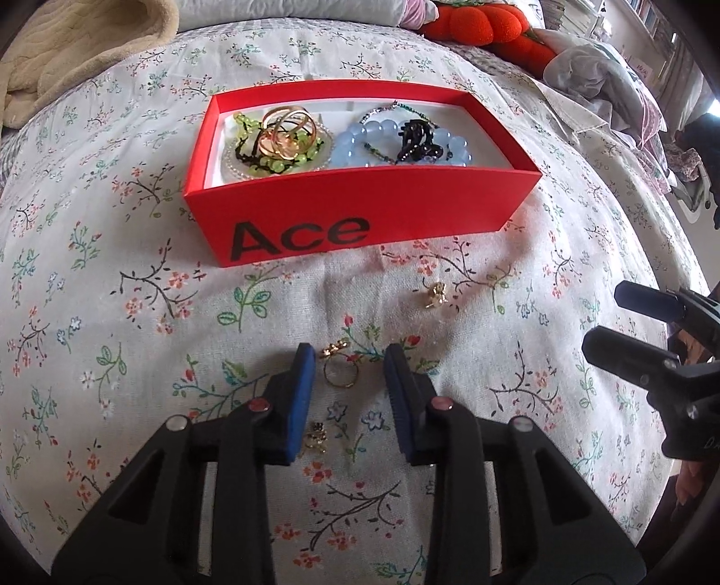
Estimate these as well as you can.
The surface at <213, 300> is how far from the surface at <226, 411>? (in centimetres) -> 5.4 cm
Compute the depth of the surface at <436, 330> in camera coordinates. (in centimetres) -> 12.5 cm
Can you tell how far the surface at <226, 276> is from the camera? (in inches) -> 5.2 in
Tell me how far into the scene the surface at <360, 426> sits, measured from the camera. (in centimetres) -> 10.6 cm
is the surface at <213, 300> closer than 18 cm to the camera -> yes
